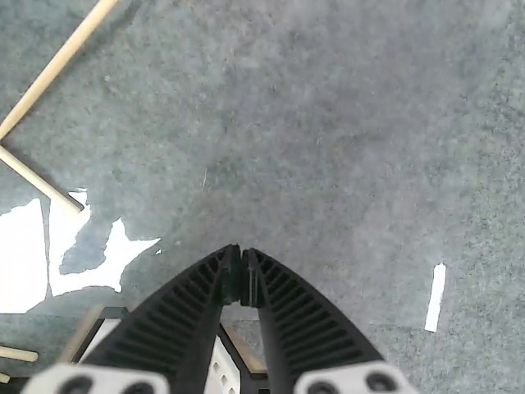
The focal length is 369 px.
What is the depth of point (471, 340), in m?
0.273
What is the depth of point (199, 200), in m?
0.229
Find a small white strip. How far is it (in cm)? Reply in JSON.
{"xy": [435, 298], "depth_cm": 26.3}
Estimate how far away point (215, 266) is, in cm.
12.4
